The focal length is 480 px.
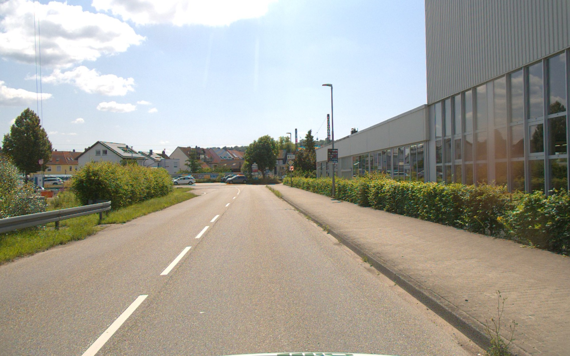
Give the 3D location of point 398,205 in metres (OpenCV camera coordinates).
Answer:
(3.78, 0.99, 16.60)

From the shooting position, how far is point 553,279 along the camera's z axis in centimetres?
594

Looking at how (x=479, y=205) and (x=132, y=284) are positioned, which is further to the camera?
(x=479, y=205)

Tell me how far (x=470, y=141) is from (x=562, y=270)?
1168 centimetres

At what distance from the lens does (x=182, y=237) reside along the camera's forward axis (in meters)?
12.2

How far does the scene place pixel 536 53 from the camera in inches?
523

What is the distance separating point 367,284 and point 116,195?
1838 cm

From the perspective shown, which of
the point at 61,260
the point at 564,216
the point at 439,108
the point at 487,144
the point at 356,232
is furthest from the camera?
the point at 439,108

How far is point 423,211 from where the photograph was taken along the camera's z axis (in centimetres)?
1417

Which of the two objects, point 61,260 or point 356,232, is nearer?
point 61,260

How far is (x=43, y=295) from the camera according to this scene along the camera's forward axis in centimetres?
657

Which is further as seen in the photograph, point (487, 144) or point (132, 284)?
point (487, 144)

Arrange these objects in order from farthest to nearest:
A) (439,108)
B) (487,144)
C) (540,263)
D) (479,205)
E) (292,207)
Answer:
(292,207) → (439,108) → (487,144) → (479,205) → (540,263)

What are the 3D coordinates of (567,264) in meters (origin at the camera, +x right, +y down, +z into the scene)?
(3.89, 1.20, 6.71)

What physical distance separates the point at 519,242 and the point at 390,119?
1840 centimetres

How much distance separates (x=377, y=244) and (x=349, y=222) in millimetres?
4573

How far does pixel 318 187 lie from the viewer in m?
36.9

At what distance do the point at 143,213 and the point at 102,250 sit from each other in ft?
37.6

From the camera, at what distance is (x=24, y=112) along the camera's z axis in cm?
6959

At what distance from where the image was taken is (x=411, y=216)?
14857 mm

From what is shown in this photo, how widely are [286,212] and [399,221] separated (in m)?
7.98

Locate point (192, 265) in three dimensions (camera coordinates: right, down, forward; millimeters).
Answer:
(-1685, 1497, 8295)

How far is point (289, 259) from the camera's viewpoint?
8861 mm
